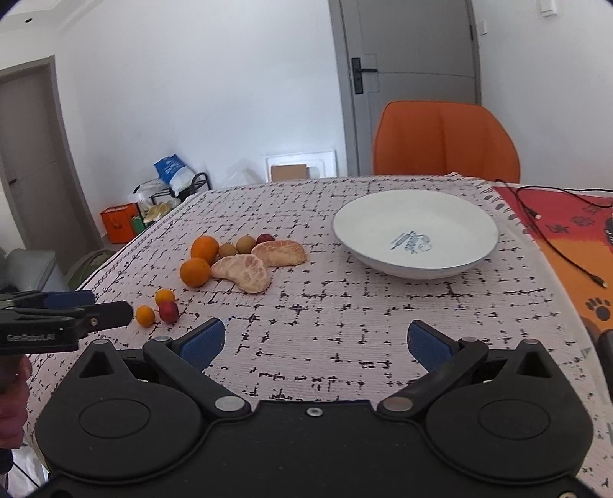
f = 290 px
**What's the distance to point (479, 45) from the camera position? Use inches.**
Its depth is about 45.9 in.

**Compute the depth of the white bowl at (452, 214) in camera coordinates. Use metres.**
0.367 m from the camera.

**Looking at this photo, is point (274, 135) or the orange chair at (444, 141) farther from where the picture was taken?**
Point (274, 135) is deeper.

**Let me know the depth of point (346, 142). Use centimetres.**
Its depth is about 170.4 cm.

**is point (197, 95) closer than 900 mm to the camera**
No.

